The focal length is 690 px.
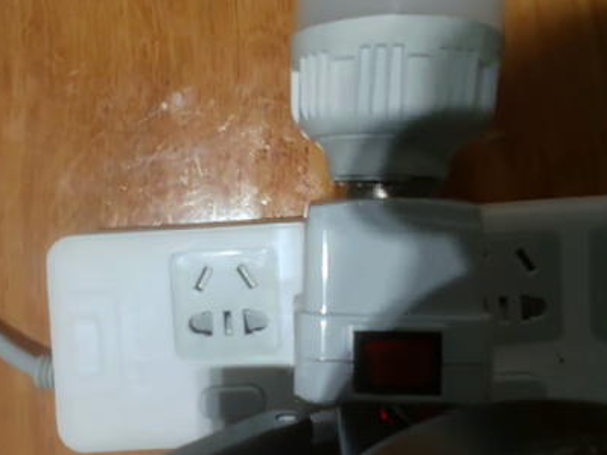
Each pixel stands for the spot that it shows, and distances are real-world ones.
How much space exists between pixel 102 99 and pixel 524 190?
0.15 metres

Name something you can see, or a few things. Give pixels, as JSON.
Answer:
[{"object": "bulb holder", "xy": [397, 305]}, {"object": "socket", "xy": [162, 341]}]

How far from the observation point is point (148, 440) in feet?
0.72

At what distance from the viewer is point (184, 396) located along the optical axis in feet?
0.72

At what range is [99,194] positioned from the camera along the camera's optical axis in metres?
0.25

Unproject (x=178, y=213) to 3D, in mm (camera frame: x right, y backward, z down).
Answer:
(-46, -250, -5)

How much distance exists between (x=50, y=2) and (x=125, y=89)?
0.04m

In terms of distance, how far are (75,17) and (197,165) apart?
70 mm

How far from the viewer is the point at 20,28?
0.816ft

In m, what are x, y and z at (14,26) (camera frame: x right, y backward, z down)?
(-0.107, -0.249, -0.074)

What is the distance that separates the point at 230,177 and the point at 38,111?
75 millimetres

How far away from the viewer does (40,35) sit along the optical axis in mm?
249

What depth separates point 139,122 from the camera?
9.82 inches

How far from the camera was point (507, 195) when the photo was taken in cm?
24.7

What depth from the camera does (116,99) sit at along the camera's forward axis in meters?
0.25
